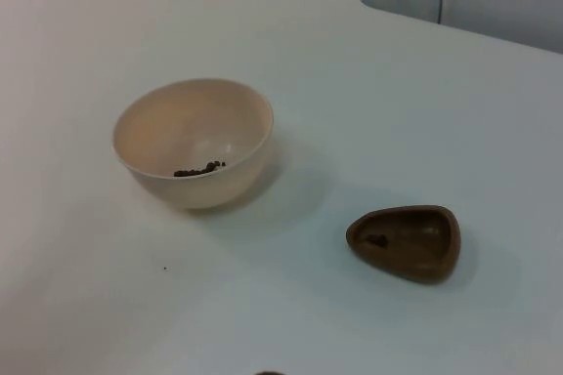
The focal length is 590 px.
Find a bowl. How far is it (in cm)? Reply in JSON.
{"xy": [190, 124], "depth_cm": 60.4}
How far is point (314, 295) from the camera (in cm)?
49.1
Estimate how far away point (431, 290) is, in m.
0.486
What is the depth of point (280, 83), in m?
0.702
